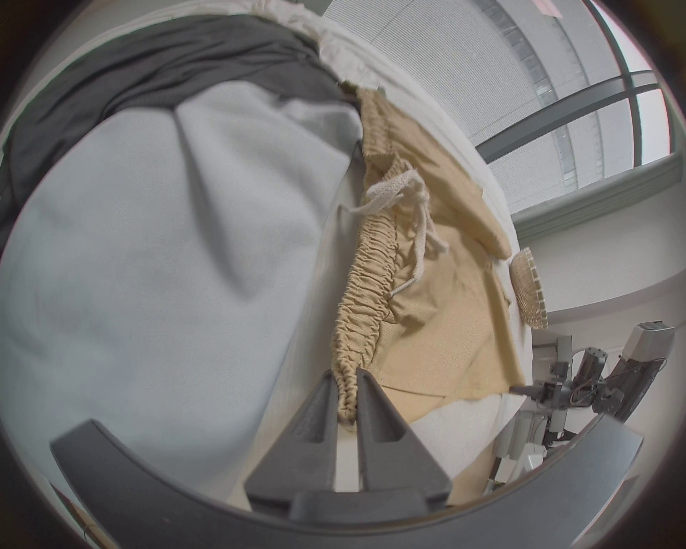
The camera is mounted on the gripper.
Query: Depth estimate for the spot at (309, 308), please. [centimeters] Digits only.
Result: 11
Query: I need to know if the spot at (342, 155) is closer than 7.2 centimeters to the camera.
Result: nope
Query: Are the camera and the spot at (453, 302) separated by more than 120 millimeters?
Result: yep
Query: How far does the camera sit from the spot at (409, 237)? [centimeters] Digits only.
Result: 13
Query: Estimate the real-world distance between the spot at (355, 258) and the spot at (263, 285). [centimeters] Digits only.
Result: 5
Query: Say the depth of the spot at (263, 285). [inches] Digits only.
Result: 3
